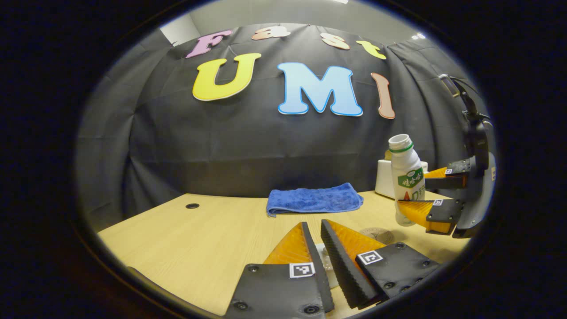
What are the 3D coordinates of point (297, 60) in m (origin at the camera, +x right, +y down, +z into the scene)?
(0.071, -0.609, 0.557)

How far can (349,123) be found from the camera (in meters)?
0.570

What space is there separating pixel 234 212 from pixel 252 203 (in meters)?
0.106

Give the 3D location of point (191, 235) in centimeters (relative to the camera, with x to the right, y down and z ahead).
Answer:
(-24.0, 21.9, 25.9)

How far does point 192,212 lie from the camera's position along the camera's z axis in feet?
1.313

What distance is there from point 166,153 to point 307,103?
738 mm

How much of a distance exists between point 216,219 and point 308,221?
0.952ft

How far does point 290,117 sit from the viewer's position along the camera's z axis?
566mm

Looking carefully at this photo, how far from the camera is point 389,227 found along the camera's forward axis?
0.858 ft

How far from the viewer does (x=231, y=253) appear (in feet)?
0.725

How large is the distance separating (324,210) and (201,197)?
547mm

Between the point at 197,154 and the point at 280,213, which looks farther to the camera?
the point at 197,154

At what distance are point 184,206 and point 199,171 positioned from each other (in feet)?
0.658

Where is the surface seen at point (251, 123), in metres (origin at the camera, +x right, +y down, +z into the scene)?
(-0.134, -0.181, 0.560)

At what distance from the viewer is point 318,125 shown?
56.9 cm

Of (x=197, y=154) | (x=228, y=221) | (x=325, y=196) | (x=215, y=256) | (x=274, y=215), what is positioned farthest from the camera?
(x=197, y=154)

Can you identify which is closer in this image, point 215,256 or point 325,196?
point 215,256

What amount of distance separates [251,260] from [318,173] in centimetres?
46.5

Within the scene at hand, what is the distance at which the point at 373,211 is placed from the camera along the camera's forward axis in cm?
38.1

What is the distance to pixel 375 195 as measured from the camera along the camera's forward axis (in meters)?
0.526

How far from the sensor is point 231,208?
475 millimetres

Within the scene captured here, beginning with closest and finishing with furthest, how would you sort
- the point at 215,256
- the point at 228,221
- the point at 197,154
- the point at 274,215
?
the point at 215,256 → the point at 228,221 → the point at 274,215 → the point at 197,154

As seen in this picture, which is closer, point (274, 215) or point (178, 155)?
point (274, 215)
